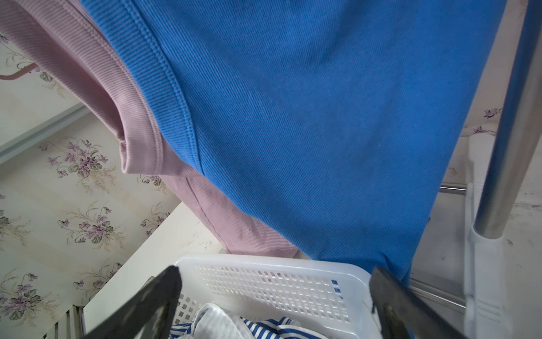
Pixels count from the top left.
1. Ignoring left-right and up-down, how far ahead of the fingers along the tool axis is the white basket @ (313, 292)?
Roughly 8.7 cm.
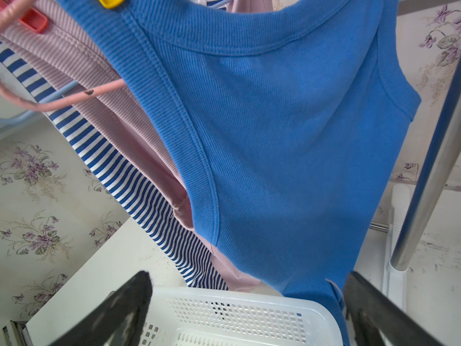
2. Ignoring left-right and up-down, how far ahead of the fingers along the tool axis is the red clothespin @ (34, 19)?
Roughly 9.1 cm.
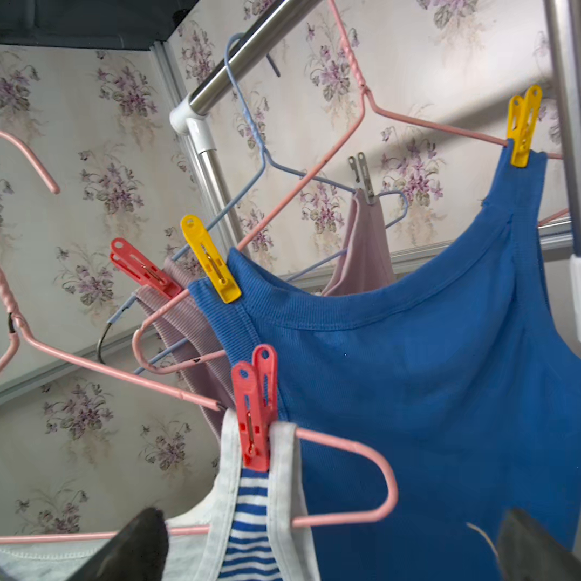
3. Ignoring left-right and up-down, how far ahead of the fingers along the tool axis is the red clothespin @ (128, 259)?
Roughly 19.9 cm.
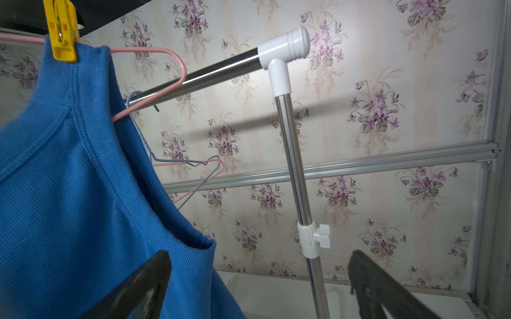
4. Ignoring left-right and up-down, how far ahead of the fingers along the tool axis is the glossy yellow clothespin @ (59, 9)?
Roughly 10.7 cm.
